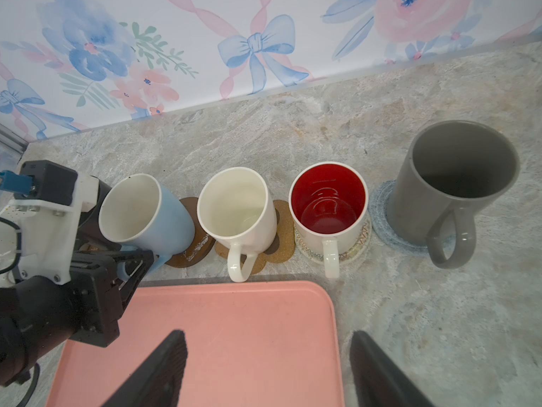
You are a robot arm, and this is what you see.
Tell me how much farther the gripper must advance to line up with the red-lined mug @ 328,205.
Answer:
23.1 cm
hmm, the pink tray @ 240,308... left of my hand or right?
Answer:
Left
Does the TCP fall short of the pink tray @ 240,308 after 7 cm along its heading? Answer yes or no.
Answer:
Yes
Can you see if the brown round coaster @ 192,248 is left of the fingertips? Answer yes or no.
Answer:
Yes
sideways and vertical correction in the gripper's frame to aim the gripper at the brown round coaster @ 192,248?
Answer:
12.2 cm to the left, 12.8 cm down
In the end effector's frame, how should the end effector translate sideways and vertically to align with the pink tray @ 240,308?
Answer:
4.2 cm to the left, 16.7 cm down
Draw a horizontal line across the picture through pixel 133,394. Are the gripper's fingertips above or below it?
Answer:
Above
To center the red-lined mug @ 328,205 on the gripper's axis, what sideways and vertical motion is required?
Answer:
7.7 cm to the right, 5.5 cm down
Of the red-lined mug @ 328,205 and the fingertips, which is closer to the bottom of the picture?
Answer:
The fingertips
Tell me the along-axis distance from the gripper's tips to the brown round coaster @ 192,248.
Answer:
24.0 cm
